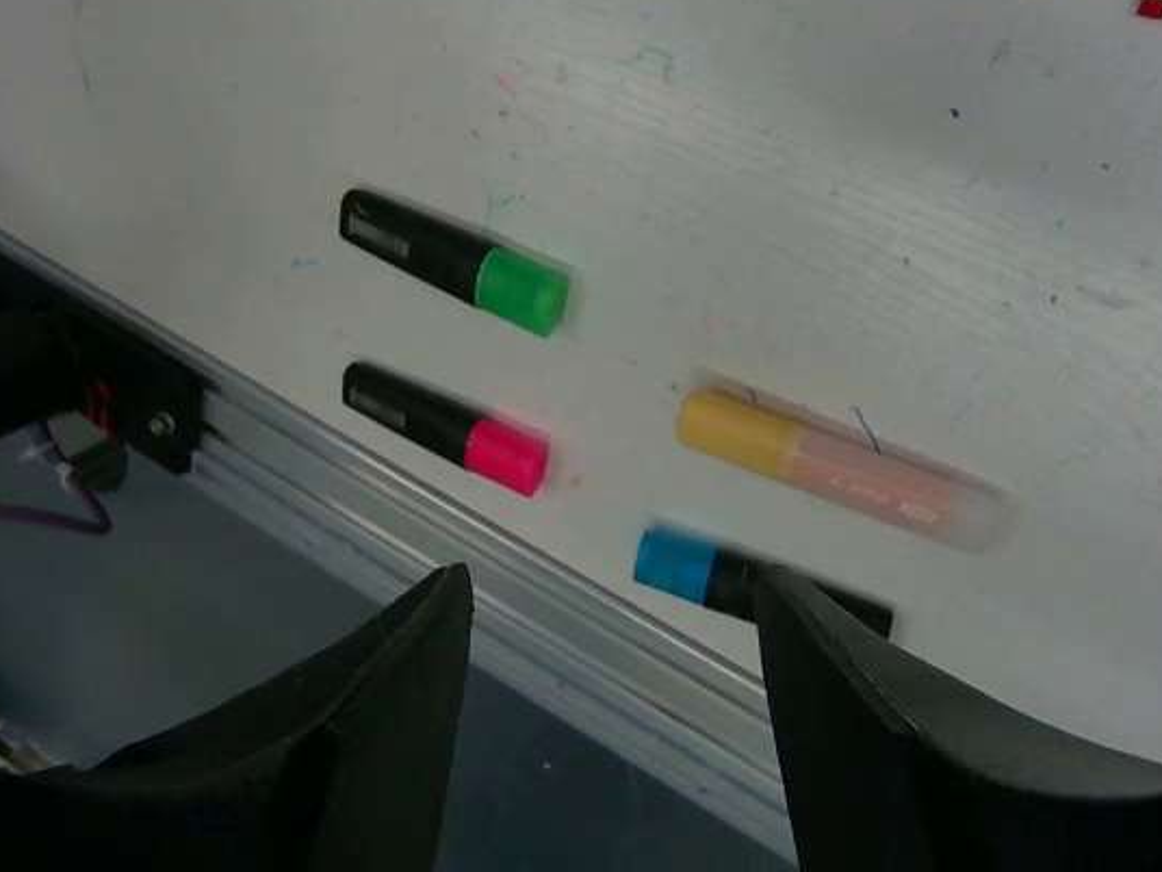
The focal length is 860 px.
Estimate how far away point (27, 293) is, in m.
0.461
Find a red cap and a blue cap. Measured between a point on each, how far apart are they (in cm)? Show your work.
Red cap: pixel (504, 454), depth ≈ 37.0 cm
Blue cap: pixel (673, 558), depth ≈ 35.8 cm
Offset across the image ≈ 8.4 cm
Depth offset = 37.0 − 35.8 = 1.2 cm
Distance = √(offset across the image² + depth offset²) = √(8.4² + 1.2²) = 8.5 cm
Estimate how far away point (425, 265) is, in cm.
34.1
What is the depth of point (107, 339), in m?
0.447
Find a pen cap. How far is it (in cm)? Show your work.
Pixel: (523, 291)
Opposite edges: (480, 272), (563, 310)
Apparent size = √((563 − 480)² + (310 − 272)²) = 91 px
Physical size ≈ 3.5 cm
Distance = focal length × physical size ÷ apparent size = 860 × 3.5 ÷ 91 = 33.1 cm
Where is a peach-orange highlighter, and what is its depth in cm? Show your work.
Pixel: (933, 502)
Opposite edges: (681, 411), (1007, 527)
Apparent size = √((1007 − 681)² + (527 − 411)²) = 346 px
Physical size ≈ 12.5 cm
Distance = focal length × physical size ÷ apparent size = 860 × 12.5 ÷ 346 = 31.1 cm
